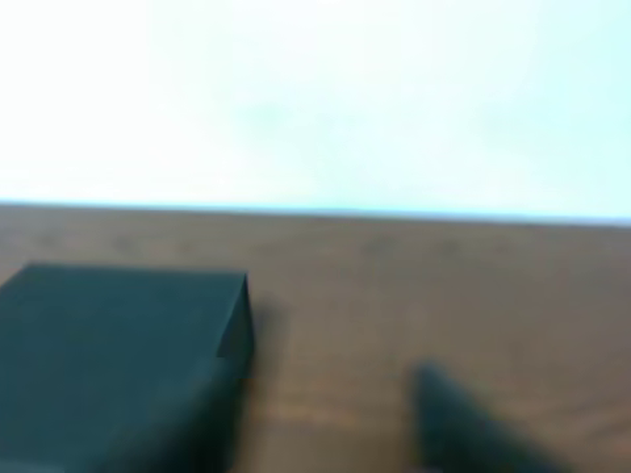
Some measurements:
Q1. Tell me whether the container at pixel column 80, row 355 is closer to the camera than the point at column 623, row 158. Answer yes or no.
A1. Yes

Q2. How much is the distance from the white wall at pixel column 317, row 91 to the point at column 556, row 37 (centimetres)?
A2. 28.4 centimetres

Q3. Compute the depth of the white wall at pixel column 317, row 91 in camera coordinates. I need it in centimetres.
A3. The camera is 54.3 centimetres from the white wall at pixel column 317, row 91.

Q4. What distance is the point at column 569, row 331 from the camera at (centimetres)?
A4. About 41.2 centimetres from the camera.

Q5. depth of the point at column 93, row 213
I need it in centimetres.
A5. Somewhere near 63.9 centimetres.

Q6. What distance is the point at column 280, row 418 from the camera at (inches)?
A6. The depth is 13.3 inches.

